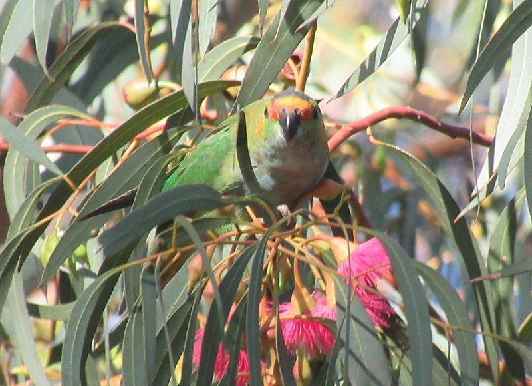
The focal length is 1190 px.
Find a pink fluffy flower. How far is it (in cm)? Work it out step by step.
Position in the image: (368, 277)
Edge pixels: (362, 243), (381, 327)
Size in the image = sqrt((381 - 362)**2 + (327 - 243)**2) = 86 px
Physical size ~ 4.5 cm
Distance from the camera = focal length * physical size / size in the image = 1190 * 4.5 / 86 = 62.3 cm
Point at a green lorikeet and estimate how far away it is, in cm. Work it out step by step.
Position in the image: (268, 152)
Edge pixels: (85, 216), (324, 130)
Size in the image = sqrt((324 - 85)**2 + (216 - 130)**2) = 254 px
Physical size ~ 16.2 cm
Distance from the camera = focal length * physical size / size in the image = 1190 * 16.2 / 254 = 75.9 cm
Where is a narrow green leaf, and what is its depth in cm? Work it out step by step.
Position in the image: (461, 245)
Edge pixels: (392, 145), (497, 373)
Size in the image = sqrt((497 - 392)**2 + (373 - 145)**2) = 251 px
Physical size ~ 14.4 cm
Distance from the camera = focal length * physical size / size in the image = 1190 * 14.4 / 251 = 68.3 cm
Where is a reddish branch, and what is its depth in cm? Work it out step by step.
Position in the image: (409, 116)
Edge pixels: (335, 132), (492, 139)
Size in the image = sqrt((492 - 335)**2 + (139 - 132)**2) = 157 px
Physical size ~ 9.2 cm
Distance from the camera = focal length * physical size / size in the image = 1190 * 9.2 / 157 = 69.7 cm
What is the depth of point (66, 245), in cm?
64.3
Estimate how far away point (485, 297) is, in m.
0.678
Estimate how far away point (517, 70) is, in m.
0.625
